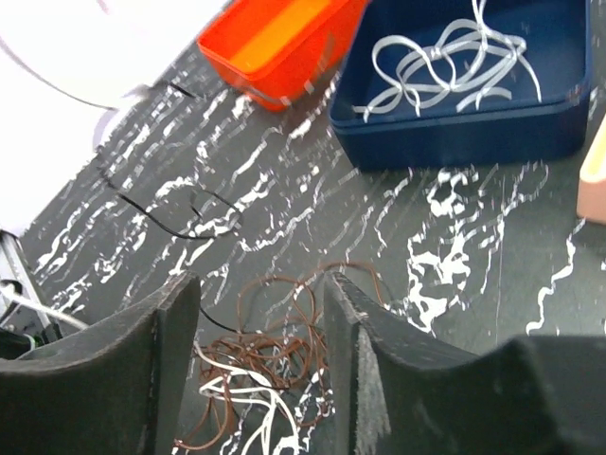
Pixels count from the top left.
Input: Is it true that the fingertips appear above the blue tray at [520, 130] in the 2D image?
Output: No.
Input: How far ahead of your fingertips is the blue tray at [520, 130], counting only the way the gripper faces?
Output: It's 5.8 inches.
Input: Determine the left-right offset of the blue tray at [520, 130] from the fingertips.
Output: Roughly 6.9 inches to the right for the blue tray at [520, 130].
